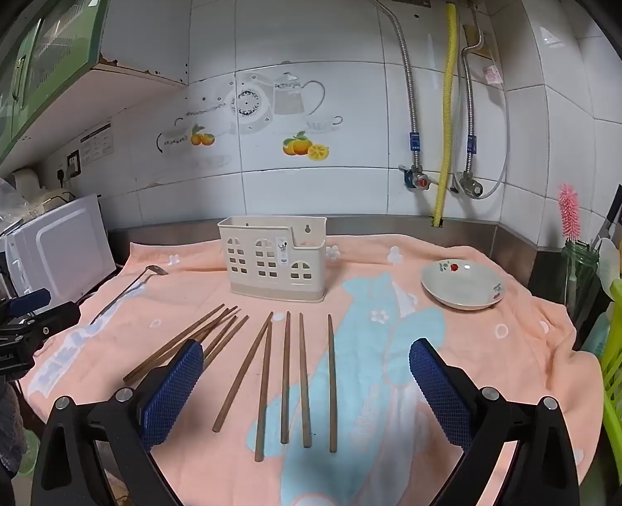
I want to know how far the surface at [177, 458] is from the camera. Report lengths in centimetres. 17.6 cm
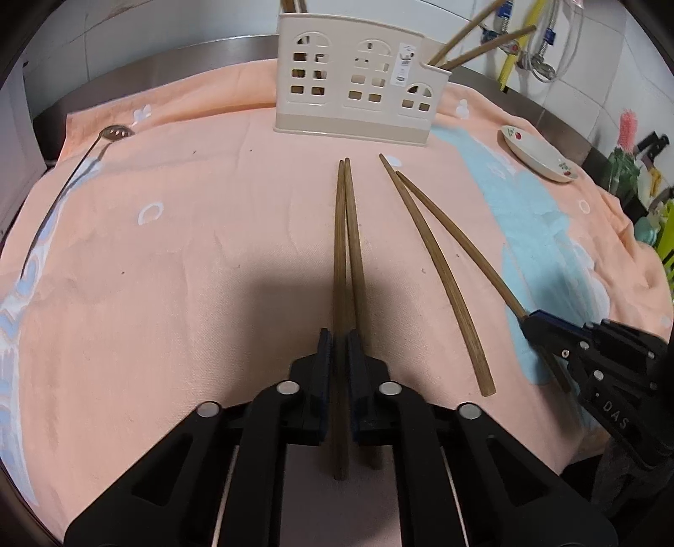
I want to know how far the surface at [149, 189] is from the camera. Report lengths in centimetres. 17.6 cm
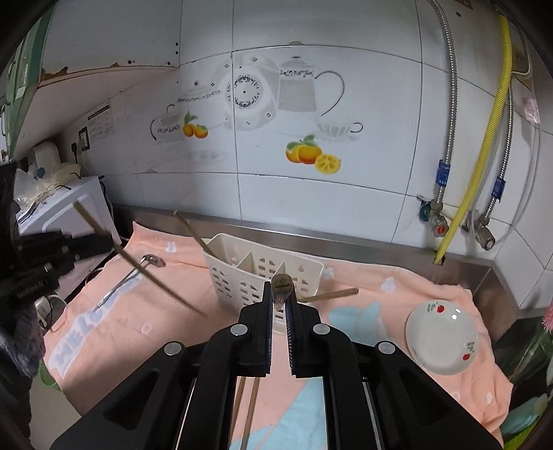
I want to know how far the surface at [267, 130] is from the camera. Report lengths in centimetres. 34.9 cm
